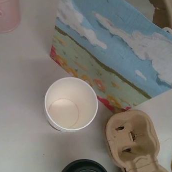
Query: Fingertips to the lidless cup seen at x=70, y=104, what's the distance, in cm? Answer in JSON.
Result: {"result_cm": 31.0}
Query: how far is the printed paper bag seen at x=124, y=51 off the gripper centerline, left or right, in cm? Answer in JSON. Count right as positive.
Result: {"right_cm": 7.2}
Query: Camera distance of the printed paper bag seen at x=124, y=51, in cm? Answer in JSON.
Result: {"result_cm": 26.9}
